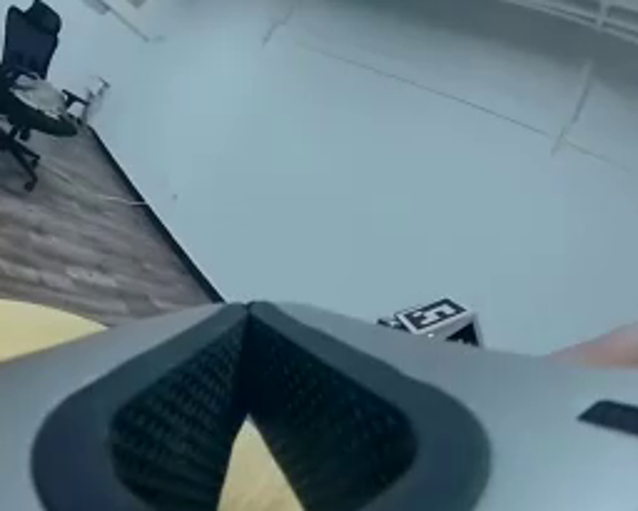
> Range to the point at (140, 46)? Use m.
It's 4.34 meters away.
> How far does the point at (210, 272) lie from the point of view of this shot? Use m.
Somewhere near 3.27 meters.
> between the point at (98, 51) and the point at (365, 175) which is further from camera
The point at (98, 51) is further away.
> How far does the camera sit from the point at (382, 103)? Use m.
Roughly 2.90 meters.
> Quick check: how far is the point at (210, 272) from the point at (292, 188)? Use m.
Roughly 1.03 meters.
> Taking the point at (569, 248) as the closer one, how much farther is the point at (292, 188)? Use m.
The point at (292, 188) sits 0.82 meters further back.
